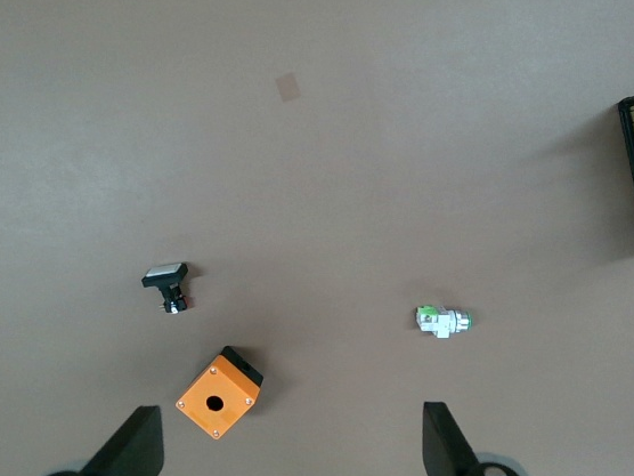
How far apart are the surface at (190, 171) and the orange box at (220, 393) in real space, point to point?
278 millimeters

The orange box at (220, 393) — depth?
540 millimeters

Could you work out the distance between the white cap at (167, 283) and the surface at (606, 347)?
574 millimeters

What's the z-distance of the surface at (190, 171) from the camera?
560 millimeters

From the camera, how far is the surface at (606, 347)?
567 millimeters

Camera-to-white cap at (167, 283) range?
553 millimeters

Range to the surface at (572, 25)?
503 millimeters

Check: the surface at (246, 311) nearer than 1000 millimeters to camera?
Yes

